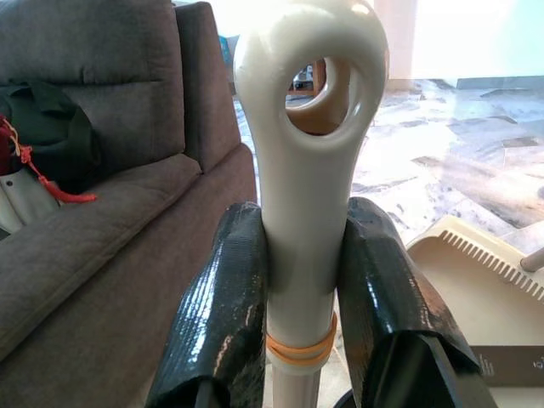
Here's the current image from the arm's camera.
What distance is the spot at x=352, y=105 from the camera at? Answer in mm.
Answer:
67 mm
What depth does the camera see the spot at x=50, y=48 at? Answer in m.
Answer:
0.804 m
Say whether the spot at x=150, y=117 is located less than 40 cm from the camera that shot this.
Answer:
no
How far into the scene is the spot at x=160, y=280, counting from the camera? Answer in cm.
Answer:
76.8 cm
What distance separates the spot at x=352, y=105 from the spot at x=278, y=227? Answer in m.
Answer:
0.030 m
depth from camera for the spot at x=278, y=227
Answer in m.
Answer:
0.078 m
